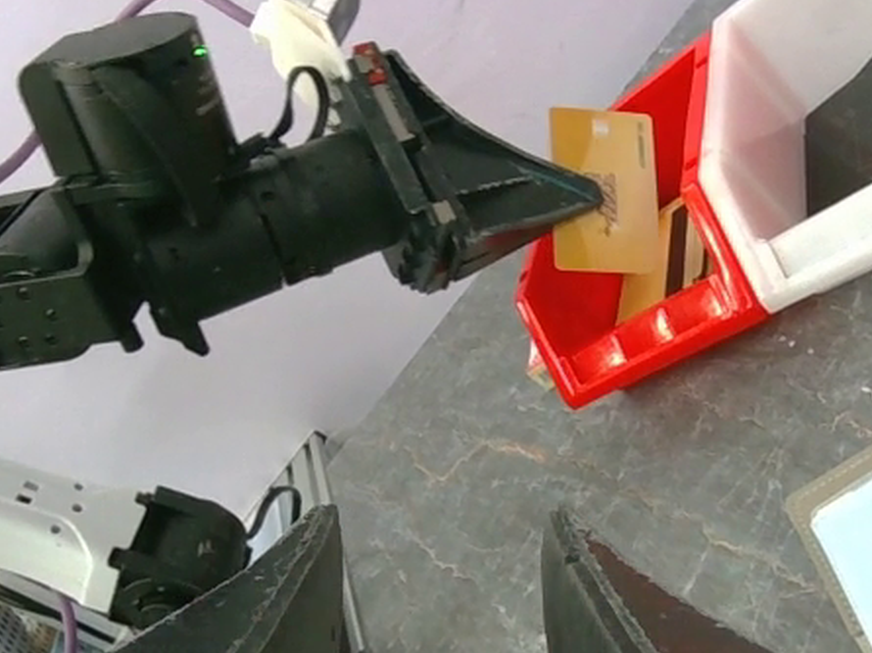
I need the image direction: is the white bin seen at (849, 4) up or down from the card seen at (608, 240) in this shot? up
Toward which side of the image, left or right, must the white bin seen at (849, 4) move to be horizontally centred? left
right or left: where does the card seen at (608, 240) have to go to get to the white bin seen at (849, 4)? right
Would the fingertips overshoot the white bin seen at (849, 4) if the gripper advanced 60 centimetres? Yes.
